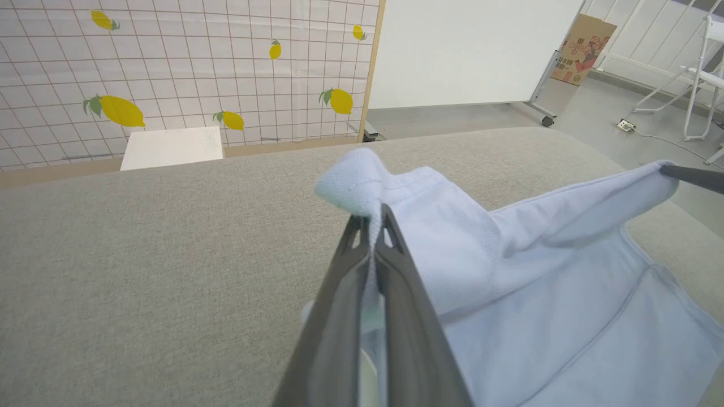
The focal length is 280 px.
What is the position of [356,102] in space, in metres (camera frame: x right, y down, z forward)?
(-0.019, -0.313, 0.943)

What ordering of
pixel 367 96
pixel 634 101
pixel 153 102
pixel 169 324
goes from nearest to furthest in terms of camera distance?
pixel 169 324 < pixel 153 102 < pixel 367 96 < pixel 634 101

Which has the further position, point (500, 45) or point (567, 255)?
point (500, 45)

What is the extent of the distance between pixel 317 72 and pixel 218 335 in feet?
2.547

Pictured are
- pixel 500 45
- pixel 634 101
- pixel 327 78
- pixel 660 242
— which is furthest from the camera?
pixel 634 101

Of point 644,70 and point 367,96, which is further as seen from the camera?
point 644,70

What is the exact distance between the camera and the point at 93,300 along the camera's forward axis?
0.205 metres

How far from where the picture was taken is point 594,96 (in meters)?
2.203

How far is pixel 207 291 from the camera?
22.2 centimetres

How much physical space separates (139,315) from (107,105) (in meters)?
0.720

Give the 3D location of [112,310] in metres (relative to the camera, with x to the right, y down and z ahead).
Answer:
(-0.191, 0.090, 0.202)

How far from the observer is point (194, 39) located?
64.3cm

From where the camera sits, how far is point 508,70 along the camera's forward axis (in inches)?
53.93

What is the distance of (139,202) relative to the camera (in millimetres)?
284

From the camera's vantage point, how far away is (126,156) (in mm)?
659

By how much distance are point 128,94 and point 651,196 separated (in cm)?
101.6

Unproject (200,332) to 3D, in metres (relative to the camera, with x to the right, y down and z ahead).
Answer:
(-0.120, 0.103, 0.200)

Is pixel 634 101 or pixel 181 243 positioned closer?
pixel 181 243

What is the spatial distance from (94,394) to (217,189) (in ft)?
0.663

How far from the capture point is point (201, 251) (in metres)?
0.248

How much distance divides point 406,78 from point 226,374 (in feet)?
3.840

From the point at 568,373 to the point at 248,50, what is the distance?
2.799 ft

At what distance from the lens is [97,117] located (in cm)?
66.3
